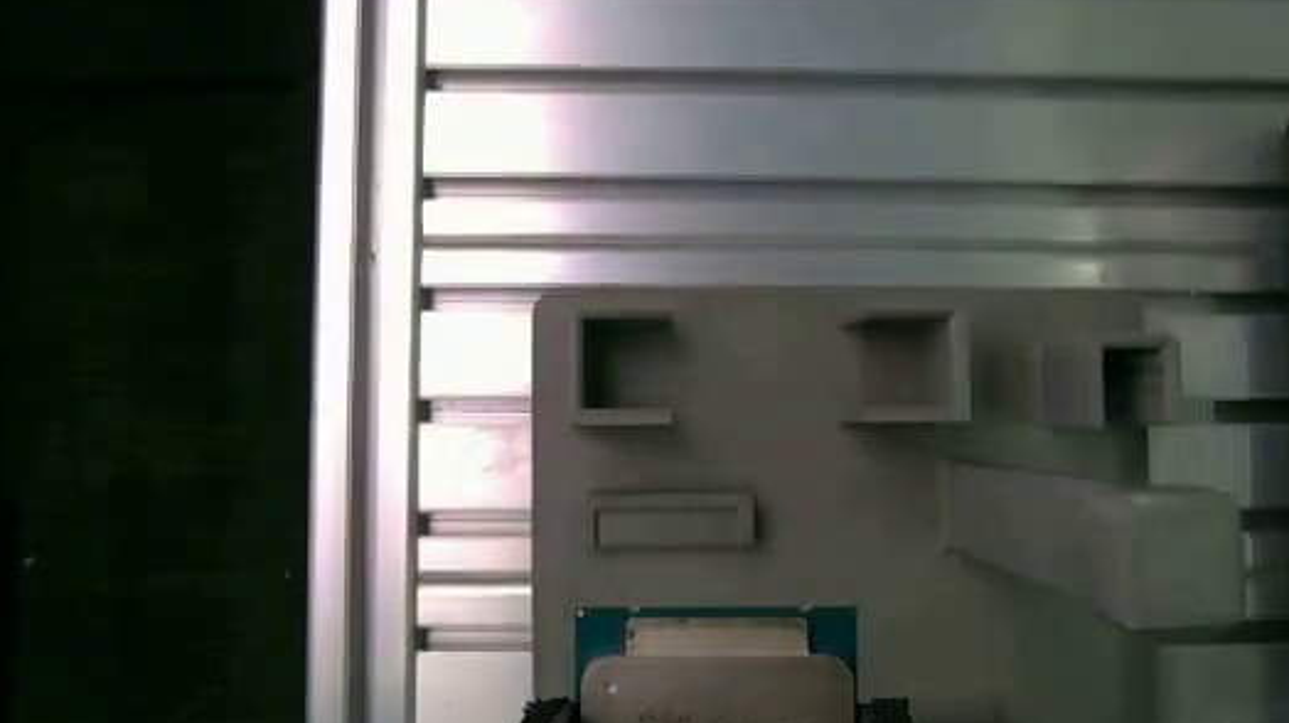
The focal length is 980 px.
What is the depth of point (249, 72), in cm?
118.0
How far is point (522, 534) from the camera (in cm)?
34.4
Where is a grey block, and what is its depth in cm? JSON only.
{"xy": [1154, 557], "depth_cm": 20.3}
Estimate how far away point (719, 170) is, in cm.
35.3
